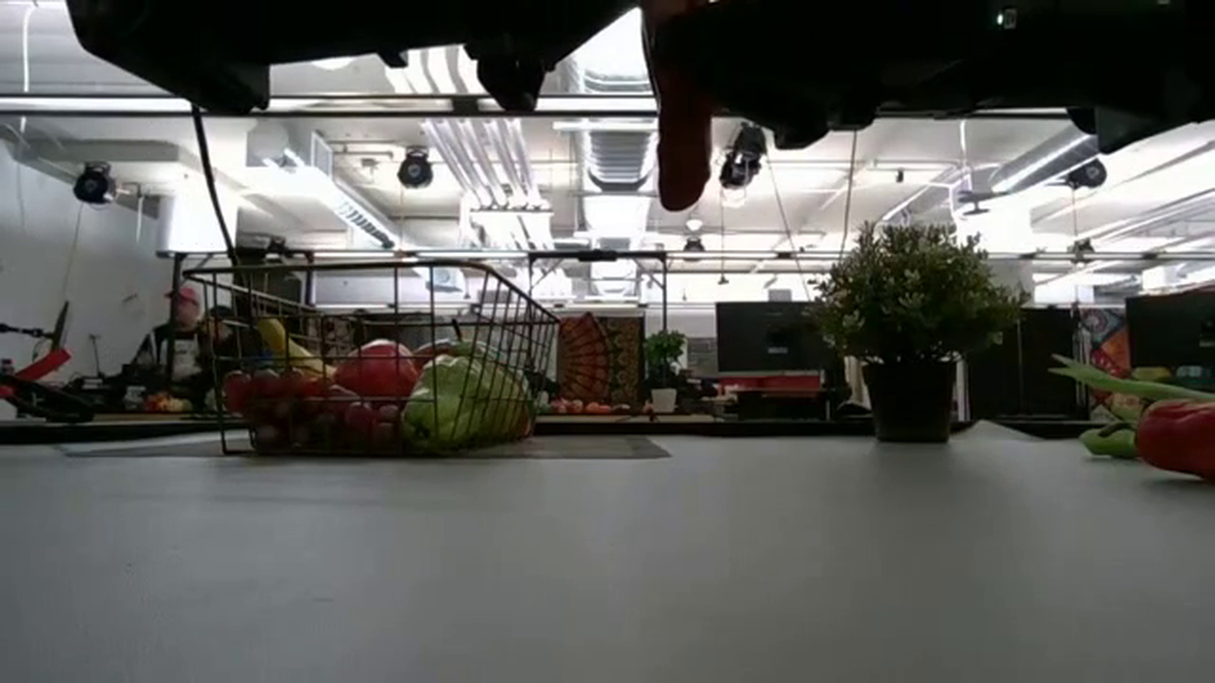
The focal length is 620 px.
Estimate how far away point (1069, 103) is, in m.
0.273
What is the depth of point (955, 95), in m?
0.267
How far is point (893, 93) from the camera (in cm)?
25.6
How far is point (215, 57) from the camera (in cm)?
26.9
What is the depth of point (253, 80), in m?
0.291
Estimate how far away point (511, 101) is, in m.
0.358
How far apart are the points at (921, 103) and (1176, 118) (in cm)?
12.9
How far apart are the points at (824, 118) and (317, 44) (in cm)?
25.5
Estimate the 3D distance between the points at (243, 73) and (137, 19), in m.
0.052
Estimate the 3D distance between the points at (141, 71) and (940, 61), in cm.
36.0
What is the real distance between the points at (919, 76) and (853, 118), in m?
0.042
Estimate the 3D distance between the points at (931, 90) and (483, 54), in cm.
20.6
